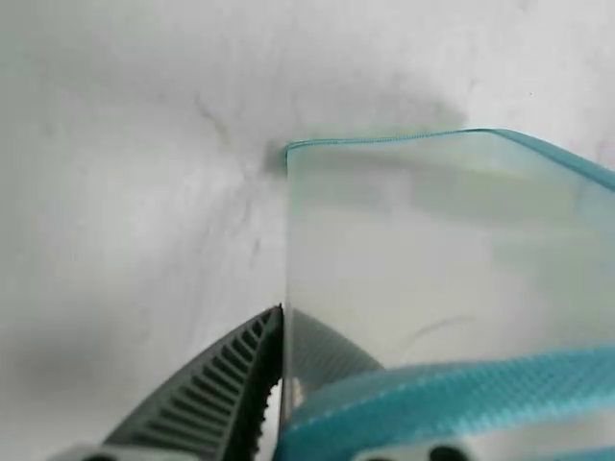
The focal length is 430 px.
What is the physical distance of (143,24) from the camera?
24.9 cm

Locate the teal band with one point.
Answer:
(452, 394)

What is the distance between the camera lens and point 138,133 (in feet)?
0.835

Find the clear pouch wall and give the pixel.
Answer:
(433,259)

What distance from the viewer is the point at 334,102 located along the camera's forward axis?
255 mm

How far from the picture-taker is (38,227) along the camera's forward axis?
0.259 m

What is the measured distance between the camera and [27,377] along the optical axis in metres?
0.268

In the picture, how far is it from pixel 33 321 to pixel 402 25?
0.922ft

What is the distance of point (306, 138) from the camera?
0.256 meters

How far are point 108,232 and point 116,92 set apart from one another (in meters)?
0.082

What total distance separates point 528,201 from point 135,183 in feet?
0.692

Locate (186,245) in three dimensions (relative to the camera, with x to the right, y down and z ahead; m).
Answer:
(-0.072, 0.008, 0.261)

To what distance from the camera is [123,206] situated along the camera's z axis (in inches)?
10.16

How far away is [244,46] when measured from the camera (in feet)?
0.824

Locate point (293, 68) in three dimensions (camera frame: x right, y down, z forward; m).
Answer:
(-0.008, -0.095, 0.253)

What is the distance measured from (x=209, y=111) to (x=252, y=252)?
86 millimetres
